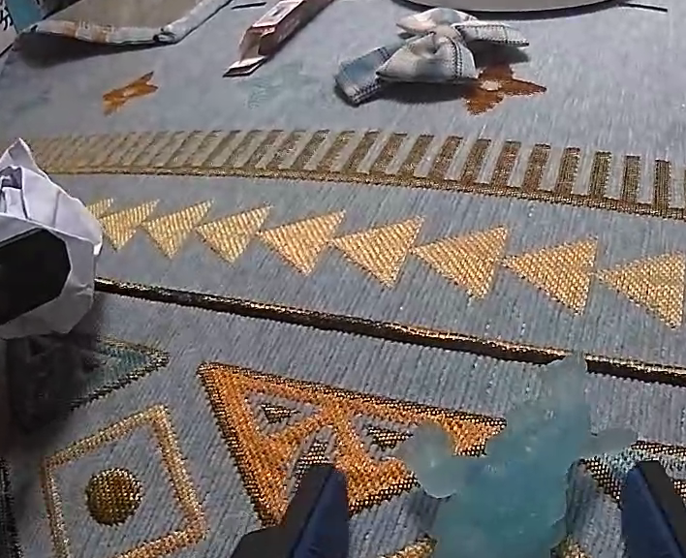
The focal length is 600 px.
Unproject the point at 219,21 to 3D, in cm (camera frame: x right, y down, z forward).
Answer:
(-8.5, -16.2, 35.2)

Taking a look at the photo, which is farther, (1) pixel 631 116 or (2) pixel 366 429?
(1) pixel 631 116

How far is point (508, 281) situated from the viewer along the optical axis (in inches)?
6.26

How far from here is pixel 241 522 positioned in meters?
0.13

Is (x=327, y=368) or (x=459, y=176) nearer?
(x=327, y=368)

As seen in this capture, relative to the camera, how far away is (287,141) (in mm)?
232

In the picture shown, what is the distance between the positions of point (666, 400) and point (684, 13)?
0.775 ft

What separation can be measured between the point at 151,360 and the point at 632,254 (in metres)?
0.14

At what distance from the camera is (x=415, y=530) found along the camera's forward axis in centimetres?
11.9

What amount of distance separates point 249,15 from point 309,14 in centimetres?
5.8

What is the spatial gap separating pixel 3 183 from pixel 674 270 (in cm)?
19.5

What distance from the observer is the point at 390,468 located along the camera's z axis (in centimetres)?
13.1

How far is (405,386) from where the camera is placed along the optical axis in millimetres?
145

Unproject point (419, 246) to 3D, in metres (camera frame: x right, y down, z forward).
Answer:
(0.022, -0.010, 0.176)

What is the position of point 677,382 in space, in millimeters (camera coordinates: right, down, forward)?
(79, 24, 125)

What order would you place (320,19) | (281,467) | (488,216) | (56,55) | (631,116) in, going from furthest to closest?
(56,55) → (320,19) → (631,116) → (488,216) → (281,467)

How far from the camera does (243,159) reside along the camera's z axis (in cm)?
23.0

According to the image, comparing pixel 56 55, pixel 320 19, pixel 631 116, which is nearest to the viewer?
pixel 631 116

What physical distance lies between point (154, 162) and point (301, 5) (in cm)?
12.0

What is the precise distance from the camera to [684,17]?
24.9cm

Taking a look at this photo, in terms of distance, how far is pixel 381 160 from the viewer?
8.23 inches

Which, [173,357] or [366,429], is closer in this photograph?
[366,429]

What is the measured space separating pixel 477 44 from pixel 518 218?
12.2 cm
